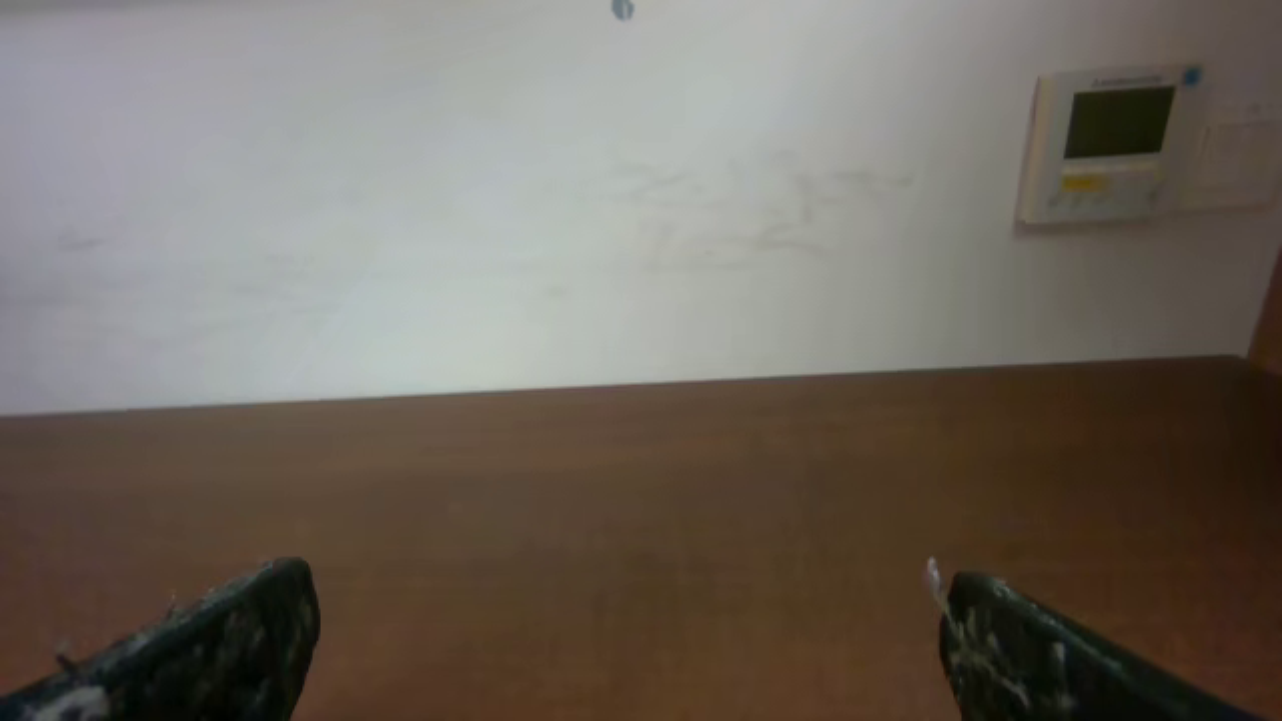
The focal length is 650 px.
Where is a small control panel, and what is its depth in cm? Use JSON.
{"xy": [1134, 141], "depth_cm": 54.3}
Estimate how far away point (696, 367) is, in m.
0.645
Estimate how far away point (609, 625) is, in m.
0.358
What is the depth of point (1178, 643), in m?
0.322
